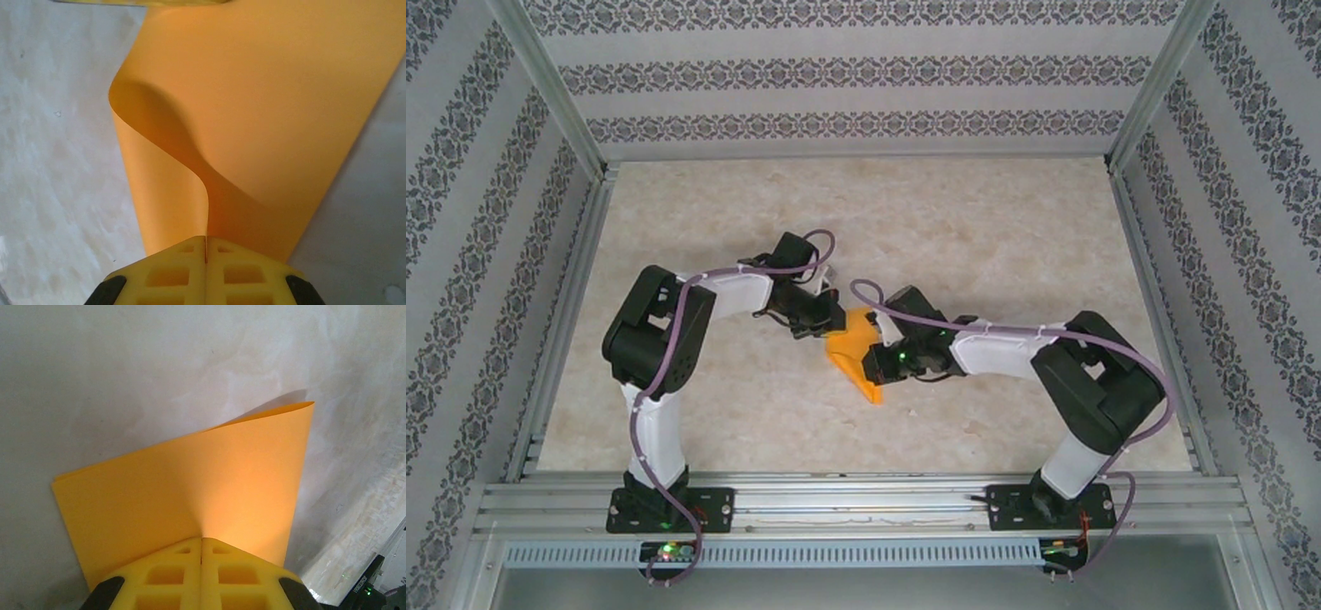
Input: From the wrist camera view, is the green light at x=368, y=592 on the gripper's left side?
Output: No.
Input: Measured only along the gripper's pointing direction, how far away from the fingertips is the green light at x=368, y=592?
Output: Approx. 7.6 inches.
Input: Which vertical way does the arm shift, in its camera's picture, to aim straight at the green light at x=368, y=592?
Output: Down.
